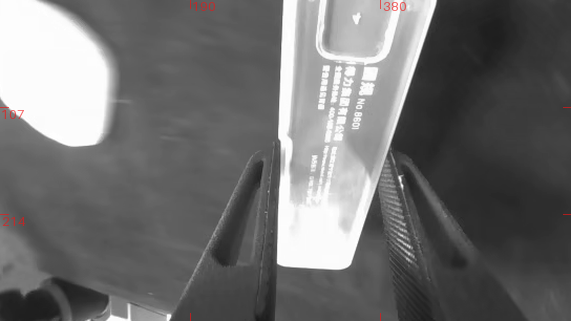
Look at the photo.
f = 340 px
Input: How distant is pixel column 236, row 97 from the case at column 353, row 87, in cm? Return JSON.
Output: {"answer_cm": 9.7}
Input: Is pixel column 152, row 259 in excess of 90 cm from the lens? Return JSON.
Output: {"answer": false}
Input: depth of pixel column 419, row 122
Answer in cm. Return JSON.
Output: {"answer_cm": 14.7}
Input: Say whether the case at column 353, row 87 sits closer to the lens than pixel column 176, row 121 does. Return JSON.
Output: {"answer": true}
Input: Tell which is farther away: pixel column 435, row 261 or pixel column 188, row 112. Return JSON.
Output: {"answer": "pixel column 188, row 112"}
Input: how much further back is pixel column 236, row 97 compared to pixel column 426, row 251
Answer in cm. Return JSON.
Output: {"answer_cm": 10.2}
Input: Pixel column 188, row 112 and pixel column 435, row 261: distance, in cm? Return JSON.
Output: {"answer_cm": 16.7}
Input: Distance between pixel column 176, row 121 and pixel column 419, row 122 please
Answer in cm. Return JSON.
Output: {"answer_cm": 14.4}
